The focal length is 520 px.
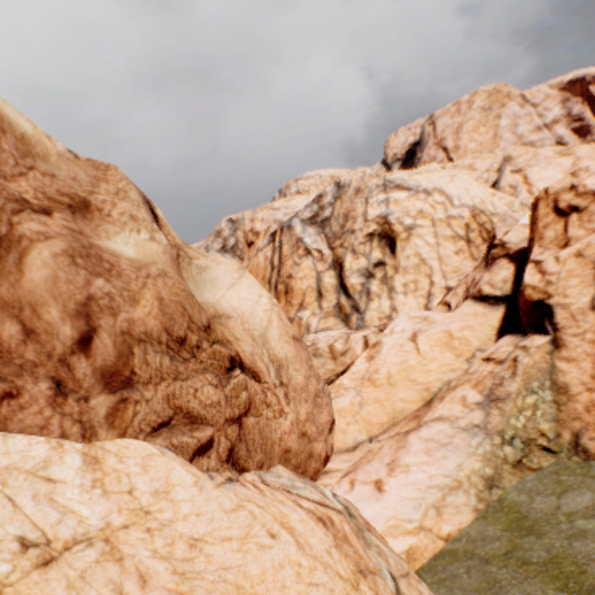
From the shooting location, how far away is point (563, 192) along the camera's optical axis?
62.0ft

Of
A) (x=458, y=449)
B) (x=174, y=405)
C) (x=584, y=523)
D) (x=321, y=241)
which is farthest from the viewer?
(x=321, y=241)

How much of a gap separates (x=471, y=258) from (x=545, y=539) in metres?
22.7

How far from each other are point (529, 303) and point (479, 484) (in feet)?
21.0

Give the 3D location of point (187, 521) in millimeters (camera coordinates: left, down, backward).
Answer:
(1770, 3659, -8045)

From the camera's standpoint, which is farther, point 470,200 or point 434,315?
point 470,200

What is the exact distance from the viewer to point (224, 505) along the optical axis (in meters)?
8.61

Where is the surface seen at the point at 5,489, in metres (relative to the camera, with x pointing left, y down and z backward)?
(3.93, 2.62, -6.84)

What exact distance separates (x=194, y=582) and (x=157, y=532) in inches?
42.2

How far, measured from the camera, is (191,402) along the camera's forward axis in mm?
10774

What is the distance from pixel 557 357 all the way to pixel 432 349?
4.87 meters

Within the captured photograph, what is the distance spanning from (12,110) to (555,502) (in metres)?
15.5

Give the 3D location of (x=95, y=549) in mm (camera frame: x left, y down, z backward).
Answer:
(2758, 3471, -6803)

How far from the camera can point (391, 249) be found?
32840 millimetres

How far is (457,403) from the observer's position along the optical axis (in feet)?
51.1

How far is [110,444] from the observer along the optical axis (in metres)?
8.95

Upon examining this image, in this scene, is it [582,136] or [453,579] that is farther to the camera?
[582,136]

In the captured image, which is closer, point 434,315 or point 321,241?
point 434,315

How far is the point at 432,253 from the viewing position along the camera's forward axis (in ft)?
105

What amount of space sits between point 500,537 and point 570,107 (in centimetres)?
7972

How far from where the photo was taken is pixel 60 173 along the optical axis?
11.9m

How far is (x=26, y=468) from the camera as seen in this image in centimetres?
745

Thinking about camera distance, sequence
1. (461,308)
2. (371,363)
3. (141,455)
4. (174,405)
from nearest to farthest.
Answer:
(141,455)
(174,405)
(371,363)
(461,308)
